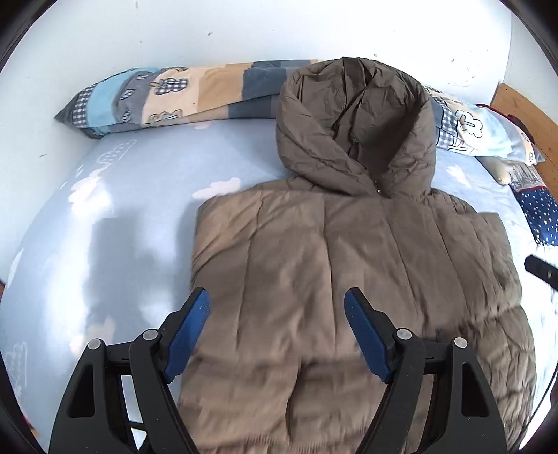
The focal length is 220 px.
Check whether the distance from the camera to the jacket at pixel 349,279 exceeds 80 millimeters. Yes
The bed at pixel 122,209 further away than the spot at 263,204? Yes
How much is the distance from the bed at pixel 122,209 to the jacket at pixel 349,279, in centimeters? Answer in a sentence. A string stretched from the bed at pixel 122,209 to the jacket at pixel 349,279 would measure 36.9 centimeters.
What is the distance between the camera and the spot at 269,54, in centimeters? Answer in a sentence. The spot at 269,54 is at a depth of 68.3 centimeters.
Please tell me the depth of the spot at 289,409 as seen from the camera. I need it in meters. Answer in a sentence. The camera sees the spot at 289,409 at a depth of 0.131 meters.
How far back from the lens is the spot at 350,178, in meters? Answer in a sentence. The spot at 350,178 sits 0.295 meters from the camera.
